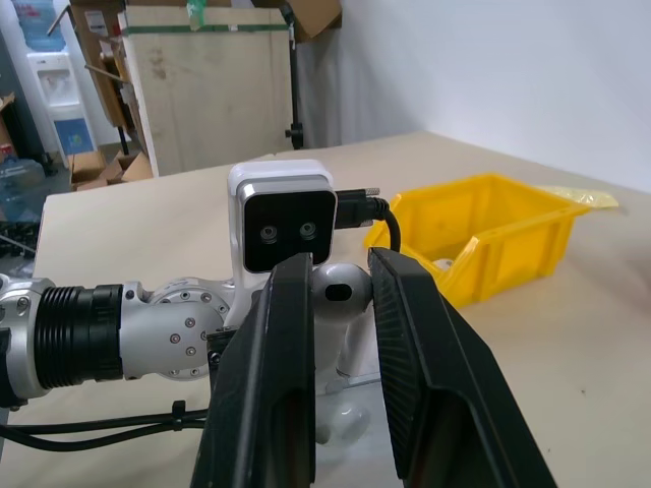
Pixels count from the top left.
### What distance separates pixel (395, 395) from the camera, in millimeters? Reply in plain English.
Pixel (395, 395) has a depth from the camera of 69 millimeters.

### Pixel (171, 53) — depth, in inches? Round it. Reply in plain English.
The estimated depth of pixel (171, 53) from the camera is 46 inches.

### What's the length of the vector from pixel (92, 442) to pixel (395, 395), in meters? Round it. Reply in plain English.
The direct distance between pixel (92, 442) and pixel (395, 395) works out to 0.24 meters.

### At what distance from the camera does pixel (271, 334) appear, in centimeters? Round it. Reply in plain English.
Pixel (271, 334) has a depth from the camera of 6 centimeters.

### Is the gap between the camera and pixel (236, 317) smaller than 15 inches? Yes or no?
Yes

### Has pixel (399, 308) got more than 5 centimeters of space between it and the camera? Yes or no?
Yes

